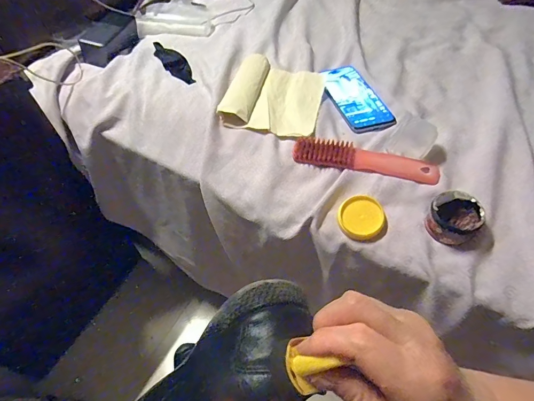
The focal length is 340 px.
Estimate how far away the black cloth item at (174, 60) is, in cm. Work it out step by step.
Edges: (153, 43), (195, 81)
Physical size across the view ≈ 10.4 cm
Size in pixels = sqrt((195 - 153)^2 + (81 - 43)^2) = 57 px
Depth = focal length * physical size / size in pixels = 340 * 10.4 / 57 = 62.0 cm
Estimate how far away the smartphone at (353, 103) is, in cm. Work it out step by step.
Edges: (333, 69), (379, 130)
Physical size across the view ≈ 12.6 cm
Size in pixels = sqrt((379 - 333)^2 + (130 - 69)^2) = 76 px
Depth = focal length * physical size / size in pixels = 340 * 12.6 / 76 = 56.4 cm
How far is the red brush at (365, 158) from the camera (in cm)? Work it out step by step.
Edges: (293, 147), (440, 172)
Physical size across the view ≈ 20.5 cm
Size in pixels = sqrt((440 - 293)^2 + (172 - 147)^2) = 149 px
Depth = focal length * physical size / size in pixels = 340 * 20.5 / 149 = 46.8 cm
